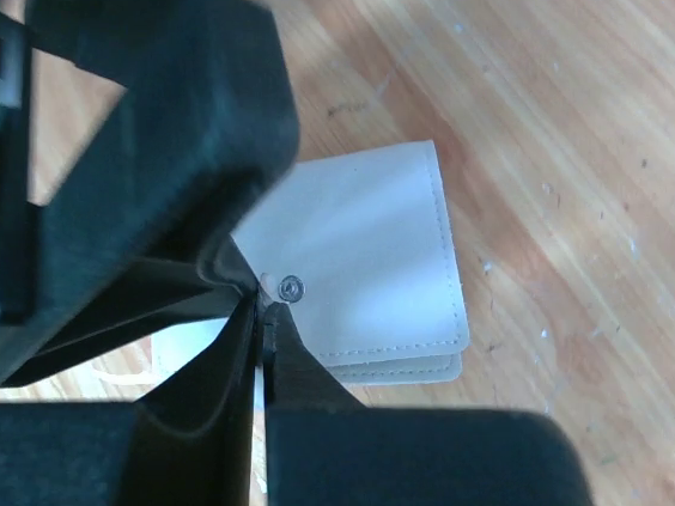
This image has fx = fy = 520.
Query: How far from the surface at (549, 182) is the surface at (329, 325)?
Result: ~0.090 m
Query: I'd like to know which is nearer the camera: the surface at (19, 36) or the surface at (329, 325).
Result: the surface at (19, 36)
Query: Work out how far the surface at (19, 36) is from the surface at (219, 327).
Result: ~0.121 m
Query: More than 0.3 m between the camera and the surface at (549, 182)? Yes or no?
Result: no
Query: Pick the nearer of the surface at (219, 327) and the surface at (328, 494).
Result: the surface at (328, 494)
